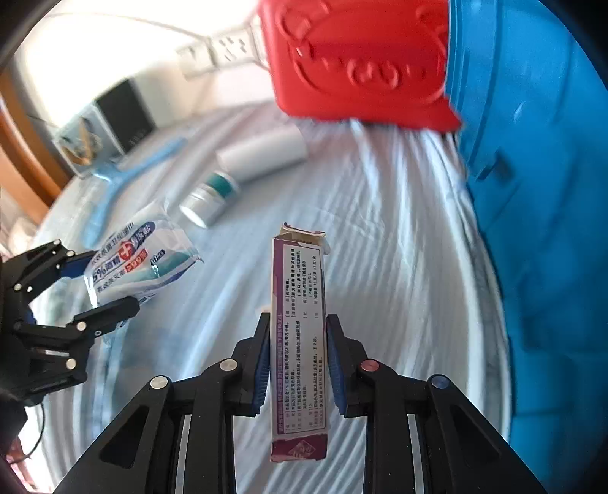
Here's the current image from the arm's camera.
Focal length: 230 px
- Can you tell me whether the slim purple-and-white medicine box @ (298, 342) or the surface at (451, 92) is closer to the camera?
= slim purple-and-white medicine box @ (298, 342)
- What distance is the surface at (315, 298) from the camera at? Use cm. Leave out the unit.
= 11
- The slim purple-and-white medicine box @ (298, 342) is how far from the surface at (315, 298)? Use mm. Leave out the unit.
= 24
